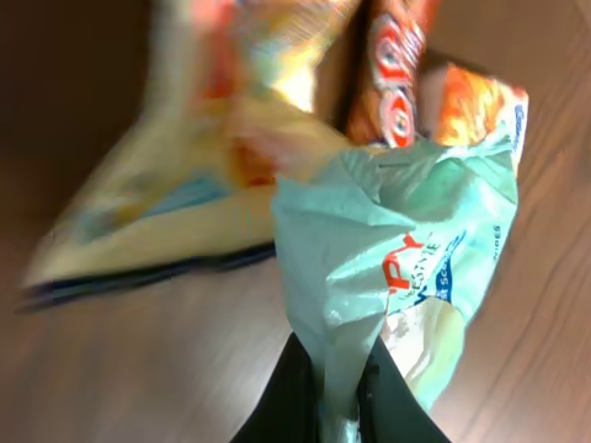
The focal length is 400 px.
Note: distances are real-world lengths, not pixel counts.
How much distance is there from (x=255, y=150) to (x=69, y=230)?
79mm

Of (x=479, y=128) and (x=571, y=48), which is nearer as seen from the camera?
(x=479, y=128)

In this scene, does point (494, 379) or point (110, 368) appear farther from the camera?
point (494, 379)

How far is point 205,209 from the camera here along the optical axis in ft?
0.558

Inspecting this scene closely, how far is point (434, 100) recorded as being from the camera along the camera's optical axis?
211 mm

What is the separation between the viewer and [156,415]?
0.598ft

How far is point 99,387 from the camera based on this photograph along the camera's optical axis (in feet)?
0.562

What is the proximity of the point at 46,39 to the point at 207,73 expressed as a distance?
5.8cm

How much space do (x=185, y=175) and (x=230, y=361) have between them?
9.1 centimetres

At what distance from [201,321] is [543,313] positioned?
268 mm

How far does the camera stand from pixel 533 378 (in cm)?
30.5

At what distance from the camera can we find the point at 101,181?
0.164 m

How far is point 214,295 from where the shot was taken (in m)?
0.188

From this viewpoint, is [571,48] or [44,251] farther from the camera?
[571,48]

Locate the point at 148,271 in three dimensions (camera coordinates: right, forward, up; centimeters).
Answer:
(-6.2, 17.4, -2.1)

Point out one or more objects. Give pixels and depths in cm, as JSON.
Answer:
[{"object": "pale green packet", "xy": [409, 234], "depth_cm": 8.0}, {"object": "red-orange pack", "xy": [397, 74], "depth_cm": 20.1}, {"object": "yellow-orange snack bag", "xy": [182, 185], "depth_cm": 16.8}]

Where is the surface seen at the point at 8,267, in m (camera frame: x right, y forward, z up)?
(-0.107, 0.156, -0.017)

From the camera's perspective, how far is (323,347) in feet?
0.242
